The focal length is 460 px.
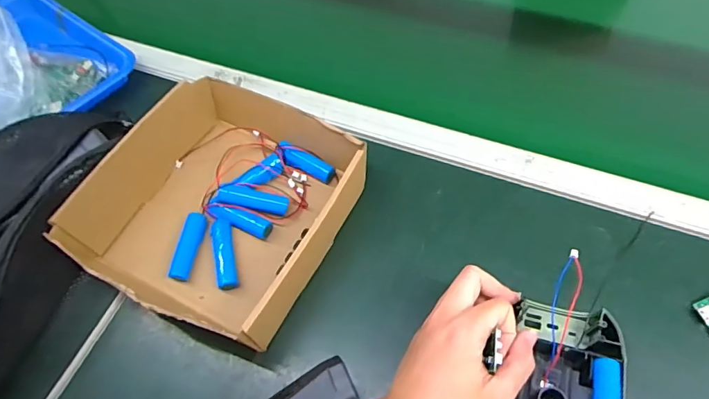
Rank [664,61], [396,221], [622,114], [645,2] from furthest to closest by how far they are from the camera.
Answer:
[622,114] → [664,61] → [645,2] → [396,221]

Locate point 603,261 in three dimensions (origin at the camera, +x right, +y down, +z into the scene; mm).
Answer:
(234, 58, 419)

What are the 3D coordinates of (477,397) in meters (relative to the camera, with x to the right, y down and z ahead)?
(0.086, 0.137, 0.313)

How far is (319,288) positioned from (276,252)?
5.8 centimetres

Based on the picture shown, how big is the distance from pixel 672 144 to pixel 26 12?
117.3 cm

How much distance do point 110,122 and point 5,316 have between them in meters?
0.212

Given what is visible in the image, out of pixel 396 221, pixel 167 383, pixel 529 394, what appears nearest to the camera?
pixel 529 394

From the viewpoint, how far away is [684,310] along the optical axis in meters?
0.391

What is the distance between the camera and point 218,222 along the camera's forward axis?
0.452 m

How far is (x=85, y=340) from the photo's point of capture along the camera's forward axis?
424 millimetres

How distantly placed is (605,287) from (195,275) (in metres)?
0.382

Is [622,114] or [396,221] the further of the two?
[622,114]

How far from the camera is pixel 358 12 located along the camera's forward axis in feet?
3.448

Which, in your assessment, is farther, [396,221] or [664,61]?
[664,61]

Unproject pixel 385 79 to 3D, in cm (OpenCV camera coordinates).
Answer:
(7.9, -29.8, 114.4)

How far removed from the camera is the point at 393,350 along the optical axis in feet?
1.306

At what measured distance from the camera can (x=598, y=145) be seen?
103.7 cm

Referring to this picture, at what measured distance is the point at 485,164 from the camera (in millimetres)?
481

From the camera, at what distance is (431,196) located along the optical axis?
1.537 ft

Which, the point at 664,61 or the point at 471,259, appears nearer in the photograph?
the point at 471,259

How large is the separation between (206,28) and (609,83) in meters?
0.992

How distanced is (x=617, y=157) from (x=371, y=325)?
2.884 ft

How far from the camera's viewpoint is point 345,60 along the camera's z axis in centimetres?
112.3
